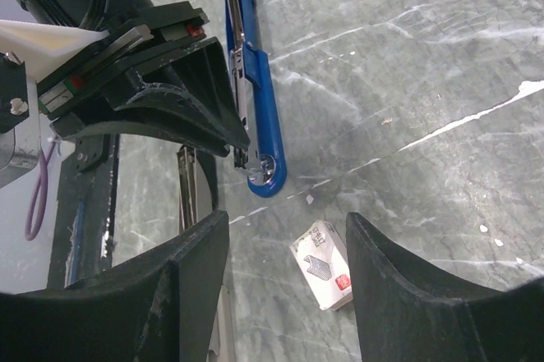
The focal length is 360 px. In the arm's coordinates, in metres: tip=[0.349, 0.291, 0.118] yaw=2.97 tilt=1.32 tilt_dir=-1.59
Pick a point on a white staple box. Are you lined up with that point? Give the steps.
White staple box: pixel (324, 263)
Going straight down, the gripper lands at: (377, 259)
Offset right in the image: about -0.030 m
Offset up in the image: about -0.003 m
Image right, in the arm's axes = (cos(yaw), sin(yaw)) = (cos(2.97), sin(2.97)) = (-0.985, 0.171)
Image up, in the arm's axes = (-sin(yaw), cos(yaw)) = (-0.171, -0.985)
Move = offset right * image right + offset up * image up = -0.030 * (-0.985, 0.171) + (-0.003) * (-0.171, -0.985) = (0.030, -0.002) m
Goal = tip + move = (0.349, 0.291) + (0.030, -0.002) = (0.379, 0.289) m
Length of the move = sqrt(0.030^2 + (-0.002)^2) = 0.030 m
Lined up (within 0.02 m)? 0.030 >= 0.02, so no
